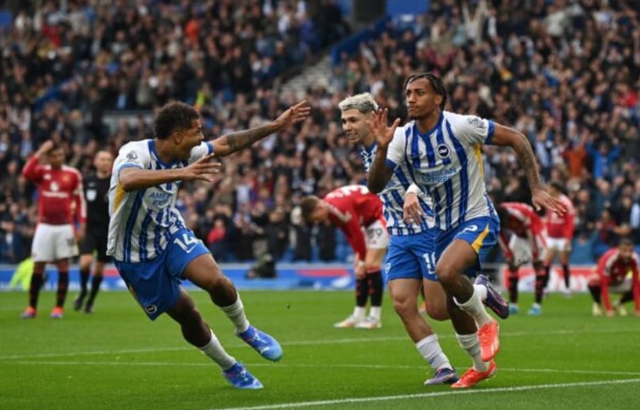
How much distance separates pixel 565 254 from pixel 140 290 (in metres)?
17.5

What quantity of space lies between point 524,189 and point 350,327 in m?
10.8

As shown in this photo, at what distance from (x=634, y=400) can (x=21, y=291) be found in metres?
24.5

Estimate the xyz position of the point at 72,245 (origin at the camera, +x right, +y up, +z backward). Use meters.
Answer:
(-3.91, -0.64, -22.05)

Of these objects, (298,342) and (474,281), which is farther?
(298,342)

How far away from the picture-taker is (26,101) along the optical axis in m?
43.5

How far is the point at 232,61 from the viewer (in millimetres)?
40782

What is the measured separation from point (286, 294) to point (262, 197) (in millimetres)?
4914

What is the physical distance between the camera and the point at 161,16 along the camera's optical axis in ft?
145

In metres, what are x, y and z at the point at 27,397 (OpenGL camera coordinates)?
(-2.37, -1.55, -11.30)

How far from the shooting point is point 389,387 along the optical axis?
11.6m

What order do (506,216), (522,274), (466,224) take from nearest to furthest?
(466,224)
(506,216)
(522,274)

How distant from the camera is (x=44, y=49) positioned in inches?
1770

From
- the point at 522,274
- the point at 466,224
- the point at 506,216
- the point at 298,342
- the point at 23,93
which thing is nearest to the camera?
the point at 466,224

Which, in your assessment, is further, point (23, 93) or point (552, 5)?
point (23, 93)

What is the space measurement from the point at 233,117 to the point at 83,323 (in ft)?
59.0

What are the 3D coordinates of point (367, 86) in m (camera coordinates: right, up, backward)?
(1.25, 3.12, -36.62)

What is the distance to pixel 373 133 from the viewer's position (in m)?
10.9

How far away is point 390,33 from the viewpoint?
39.0 meters

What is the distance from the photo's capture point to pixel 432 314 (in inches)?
481

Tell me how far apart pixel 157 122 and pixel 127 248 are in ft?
3.45

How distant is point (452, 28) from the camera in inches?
1455

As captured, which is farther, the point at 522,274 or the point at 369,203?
the point at 522,274
